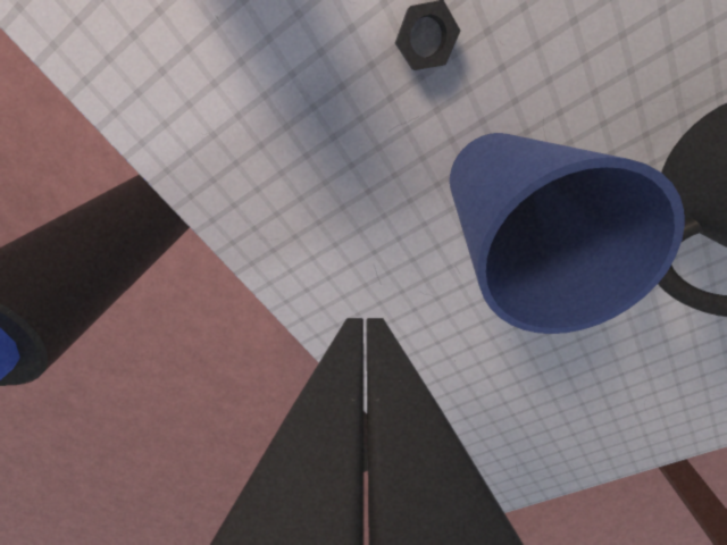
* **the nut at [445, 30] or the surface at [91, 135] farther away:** the surface at [91, 135]
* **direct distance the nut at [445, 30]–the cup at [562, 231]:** 11.0 centimetres
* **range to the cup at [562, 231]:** 18.0 centimetres
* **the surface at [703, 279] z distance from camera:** 25.3 centimetres
